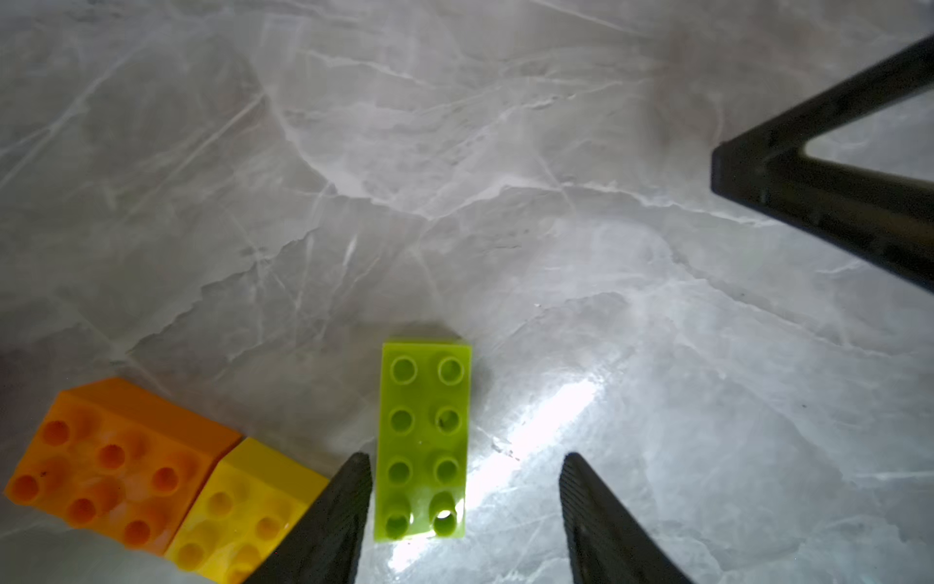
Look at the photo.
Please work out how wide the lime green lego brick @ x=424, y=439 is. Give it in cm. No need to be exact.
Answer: 3 cm.
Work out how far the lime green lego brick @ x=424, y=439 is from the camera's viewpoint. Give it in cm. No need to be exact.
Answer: 11 cm.
